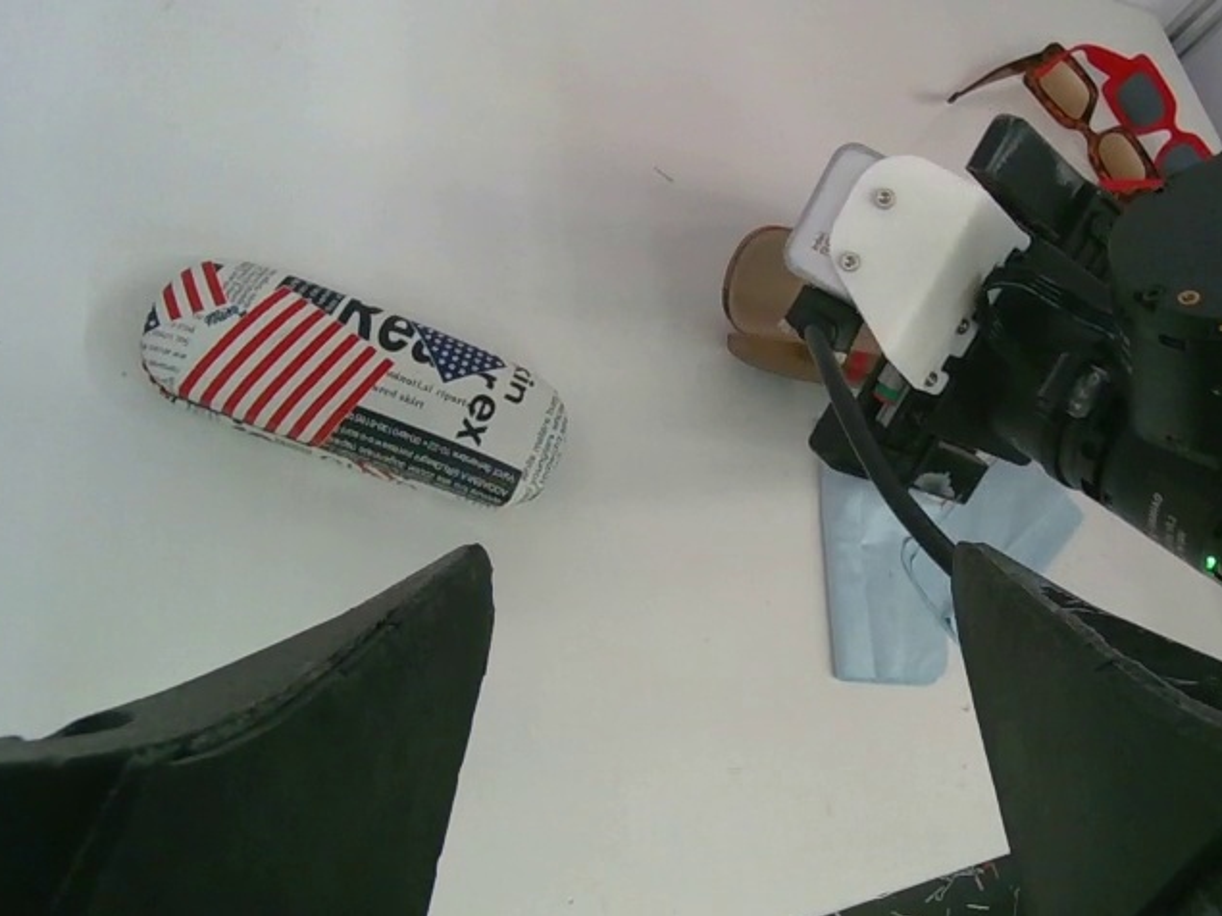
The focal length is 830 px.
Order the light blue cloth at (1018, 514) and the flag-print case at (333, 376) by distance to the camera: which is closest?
Looks like the flag-print case.

